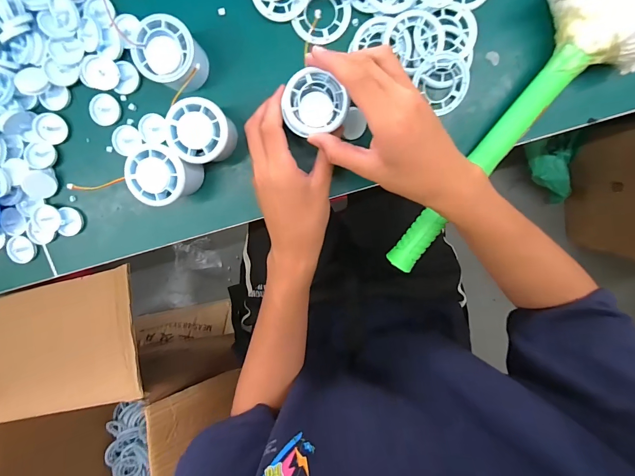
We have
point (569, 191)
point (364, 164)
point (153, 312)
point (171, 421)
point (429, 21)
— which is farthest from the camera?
point (153, 312)

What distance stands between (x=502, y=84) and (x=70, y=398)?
0.780m

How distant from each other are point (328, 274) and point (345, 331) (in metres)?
0.118

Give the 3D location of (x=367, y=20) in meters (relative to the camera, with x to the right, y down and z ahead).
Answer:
(0.049, -0.215, 0.327)

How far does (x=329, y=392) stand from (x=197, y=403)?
22.5 centimetres

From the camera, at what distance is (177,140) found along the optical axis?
0.302 m

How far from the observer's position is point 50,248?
0.375 m

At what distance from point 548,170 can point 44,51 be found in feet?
3.615

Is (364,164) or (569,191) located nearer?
(364,164)

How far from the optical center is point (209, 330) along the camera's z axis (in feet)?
3.262

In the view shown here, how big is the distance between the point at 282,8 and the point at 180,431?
52.4 centimetres

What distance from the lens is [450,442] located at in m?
0.284

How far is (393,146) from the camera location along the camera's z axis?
25.5 cm

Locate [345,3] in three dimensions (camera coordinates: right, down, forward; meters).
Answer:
(0.027, -0.230, 0.324)

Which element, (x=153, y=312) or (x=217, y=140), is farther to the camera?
(x=153, y=312)

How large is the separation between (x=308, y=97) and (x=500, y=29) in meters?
0.212

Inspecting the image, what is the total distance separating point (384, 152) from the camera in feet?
0.868

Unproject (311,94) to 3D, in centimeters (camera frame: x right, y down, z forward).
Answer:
(-0.6, -12.6, 29.1)

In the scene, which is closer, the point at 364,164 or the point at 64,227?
the point at 364,164

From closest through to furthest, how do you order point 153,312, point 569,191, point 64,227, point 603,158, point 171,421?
point 64,227 < point 171,421 < point 603,158 < point 569,191 < point 153,312

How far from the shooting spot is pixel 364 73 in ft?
0.817

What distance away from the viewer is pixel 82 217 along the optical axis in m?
0.369

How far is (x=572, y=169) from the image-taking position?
97.1 cm
